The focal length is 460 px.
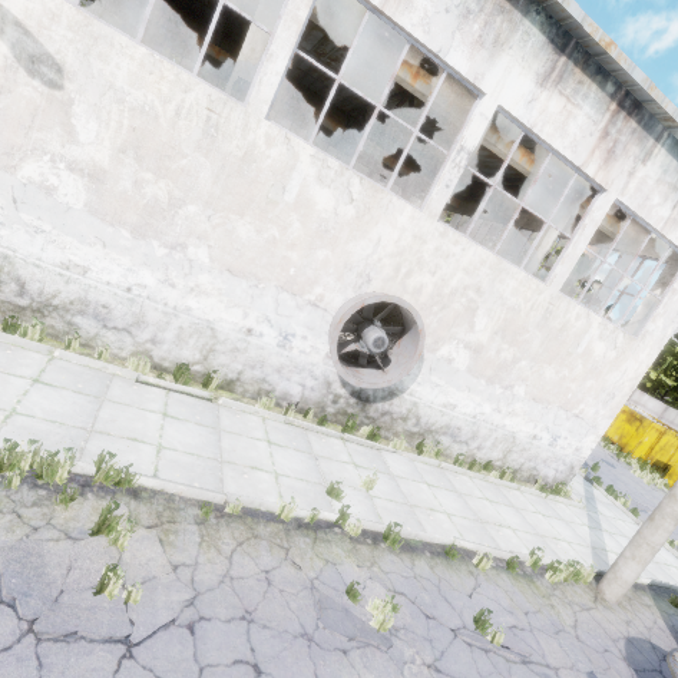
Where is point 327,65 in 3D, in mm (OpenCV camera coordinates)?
(-423, -11784, 20288)

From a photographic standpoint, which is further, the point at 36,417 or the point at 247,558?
the point at 36,417

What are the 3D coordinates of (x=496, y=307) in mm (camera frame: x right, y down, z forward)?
(3990, -776, 11346)

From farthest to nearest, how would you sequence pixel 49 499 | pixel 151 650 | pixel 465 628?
1. pixel 465 628
2. pixel 49 499
3. pixel 151 650

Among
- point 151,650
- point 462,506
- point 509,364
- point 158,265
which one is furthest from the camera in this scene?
point 509,364

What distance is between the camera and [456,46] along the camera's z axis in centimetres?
898

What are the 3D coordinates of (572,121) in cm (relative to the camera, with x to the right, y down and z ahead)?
(523, -484, 1011)

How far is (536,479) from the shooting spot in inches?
551

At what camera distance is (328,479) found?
28.5 feet

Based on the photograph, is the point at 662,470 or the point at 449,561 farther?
the point at 662,470

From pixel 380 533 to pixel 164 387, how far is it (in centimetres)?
494

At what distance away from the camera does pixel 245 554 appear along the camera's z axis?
19.9 feet

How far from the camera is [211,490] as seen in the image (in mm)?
6732

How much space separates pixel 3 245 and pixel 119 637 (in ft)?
22.9

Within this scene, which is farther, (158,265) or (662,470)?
(662,470)

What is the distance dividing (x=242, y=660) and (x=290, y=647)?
0.60 metres

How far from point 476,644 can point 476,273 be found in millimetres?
7585

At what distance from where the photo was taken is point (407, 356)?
10735 millimetres

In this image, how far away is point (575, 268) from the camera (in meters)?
33.9

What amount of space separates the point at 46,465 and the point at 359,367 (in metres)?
6.78

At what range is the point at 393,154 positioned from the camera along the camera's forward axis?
27.5 meters

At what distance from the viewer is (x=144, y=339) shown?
31.0 ft

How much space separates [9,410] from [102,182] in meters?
4.11
